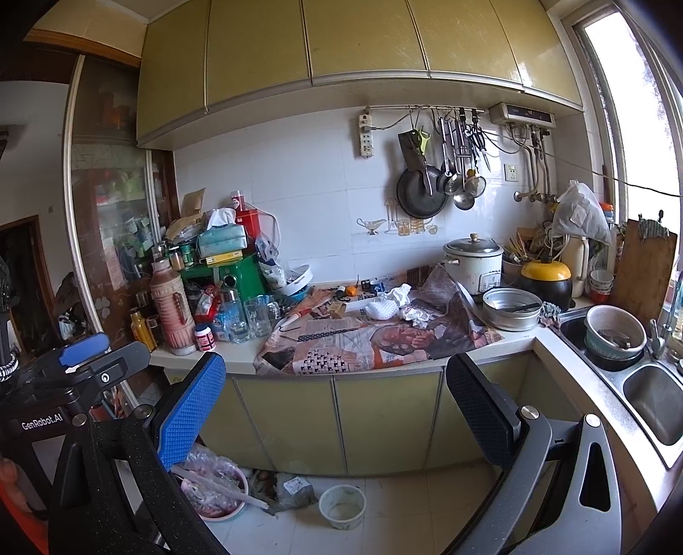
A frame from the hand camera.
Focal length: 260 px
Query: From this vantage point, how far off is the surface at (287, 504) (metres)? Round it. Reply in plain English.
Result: Looks like 0.83 m.
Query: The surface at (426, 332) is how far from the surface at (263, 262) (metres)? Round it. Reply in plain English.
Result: 0.65 m or so.
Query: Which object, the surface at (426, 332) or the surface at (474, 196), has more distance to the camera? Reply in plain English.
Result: The surface at (474, 196) is farther.
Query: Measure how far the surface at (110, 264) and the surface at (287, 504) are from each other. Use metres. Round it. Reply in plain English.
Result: Approximately 1.25 m.
